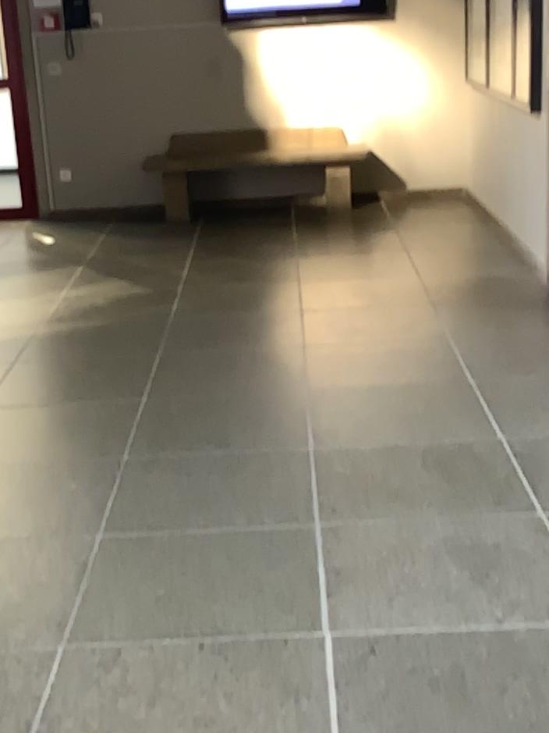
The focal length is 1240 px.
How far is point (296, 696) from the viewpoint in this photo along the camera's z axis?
294 centimetres

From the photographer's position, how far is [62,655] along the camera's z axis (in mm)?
3164

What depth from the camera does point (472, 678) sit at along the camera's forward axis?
2.97m

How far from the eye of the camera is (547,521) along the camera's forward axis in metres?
3.80

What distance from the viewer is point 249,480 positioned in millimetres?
4243

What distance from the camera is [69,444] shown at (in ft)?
15.2

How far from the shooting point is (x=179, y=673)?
3.06m
